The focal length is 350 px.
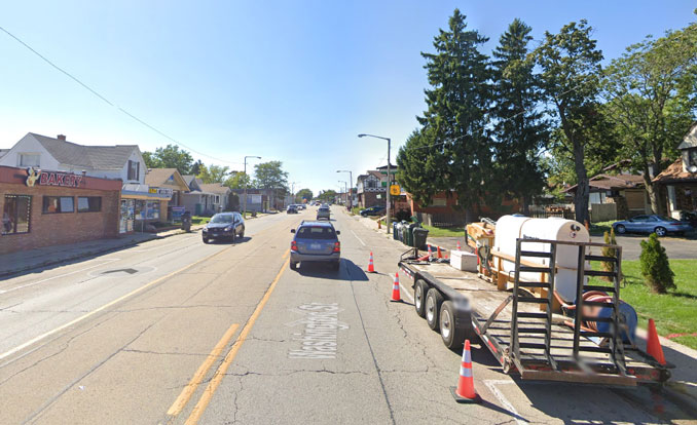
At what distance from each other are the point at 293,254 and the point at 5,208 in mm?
14556

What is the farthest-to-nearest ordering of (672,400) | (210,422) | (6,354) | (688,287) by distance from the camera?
1. (688,287)
2. (6,354)
3. (672,400)
4. (210,422)

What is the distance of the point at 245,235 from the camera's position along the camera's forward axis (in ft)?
83.9

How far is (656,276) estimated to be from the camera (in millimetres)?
8500

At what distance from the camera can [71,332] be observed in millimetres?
6035

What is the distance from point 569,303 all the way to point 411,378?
2.70 metres

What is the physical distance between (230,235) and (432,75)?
2138cm

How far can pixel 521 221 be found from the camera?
6.60 meters

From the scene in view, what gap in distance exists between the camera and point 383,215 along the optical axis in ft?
181

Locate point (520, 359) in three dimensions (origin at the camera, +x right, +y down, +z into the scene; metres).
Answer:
(1.99, 1.70, 4.00)

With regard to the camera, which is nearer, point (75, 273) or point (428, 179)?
point (75, 273)

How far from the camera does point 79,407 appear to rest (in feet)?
12.3

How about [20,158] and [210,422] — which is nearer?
[210,422]

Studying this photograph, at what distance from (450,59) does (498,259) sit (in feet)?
86.0

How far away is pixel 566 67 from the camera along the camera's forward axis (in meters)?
26.8

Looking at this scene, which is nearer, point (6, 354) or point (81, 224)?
point (6, 354)

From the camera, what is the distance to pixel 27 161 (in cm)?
2927

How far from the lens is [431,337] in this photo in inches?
244

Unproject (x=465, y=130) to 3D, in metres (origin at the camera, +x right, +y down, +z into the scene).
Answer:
(9.60, -6.72, 28.52)

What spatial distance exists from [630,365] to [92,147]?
4450cm

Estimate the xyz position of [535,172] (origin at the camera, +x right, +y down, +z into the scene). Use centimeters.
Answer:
(1525, -324, 2834)

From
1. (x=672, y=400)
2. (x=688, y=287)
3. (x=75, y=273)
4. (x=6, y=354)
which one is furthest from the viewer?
(x=75, y=273)

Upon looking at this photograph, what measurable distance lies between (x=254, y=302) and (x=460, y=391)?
5.27m
